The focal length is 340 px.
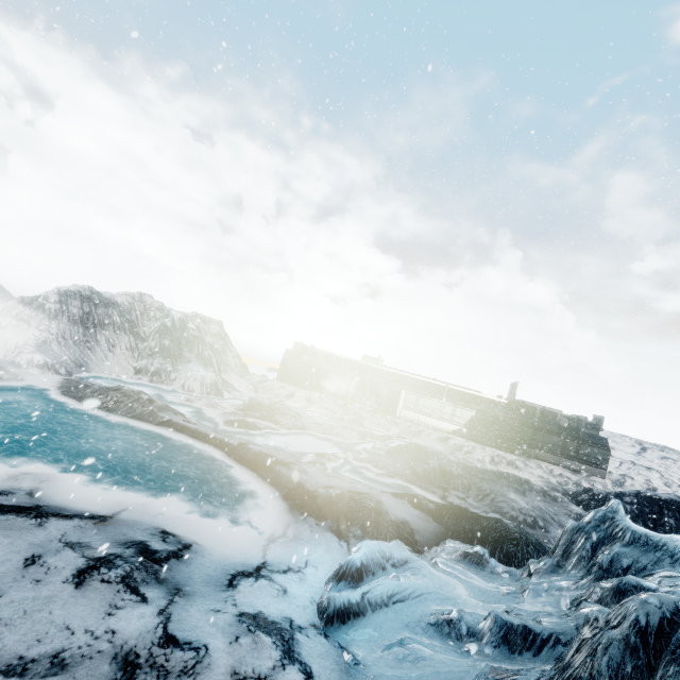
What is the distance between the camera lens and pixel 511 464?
27047mm

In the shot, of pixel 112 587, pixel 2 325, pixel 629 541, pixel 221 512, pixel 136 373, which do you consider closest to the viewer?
pixel 112 587

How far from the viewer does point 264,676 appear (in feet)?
15.1

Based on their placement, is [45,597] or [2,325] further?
[2,325]

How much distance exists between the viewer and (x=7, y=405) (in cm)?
1299

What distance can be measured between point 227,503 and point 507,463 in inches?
961

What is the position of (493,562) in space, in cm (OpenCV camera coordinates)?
(360, 522, 798)

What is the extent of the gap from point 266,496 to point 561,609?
8113 millimetres

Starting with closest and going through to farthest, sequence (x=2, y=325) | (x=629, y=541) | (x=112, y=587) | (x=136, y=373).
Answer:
(x=112, y=587), (x=629, y=541), (x=2, y=325), (x=136, y=373)

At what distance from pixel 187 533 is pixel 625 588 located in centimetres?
835

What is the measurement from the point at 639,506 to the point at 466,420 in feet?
49.2

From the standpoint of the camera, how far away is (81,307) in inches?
911

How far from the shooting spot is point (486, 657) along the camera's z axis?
4.98 metres

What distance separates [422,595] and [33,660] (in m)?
6.02

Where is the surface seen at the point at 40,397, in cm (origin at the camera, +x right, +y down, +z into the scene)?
(-1287, 249, 1462)

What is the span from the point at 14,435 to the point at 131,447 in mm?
3296

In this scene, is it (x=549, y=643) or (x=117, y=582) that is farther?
(x=117, y=582)

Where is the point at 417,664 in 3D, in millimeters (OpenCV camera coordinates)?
(1158, 4878, 5109)

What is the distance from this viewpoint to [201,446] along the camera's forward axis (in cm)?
1384

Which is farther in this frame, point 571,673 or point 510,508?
point 510,508

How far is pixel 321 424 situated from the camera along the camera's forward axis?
23.9 meters

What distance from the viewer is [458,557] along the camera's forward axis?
8.62 metres

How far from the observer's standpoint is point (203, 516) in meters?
9.02
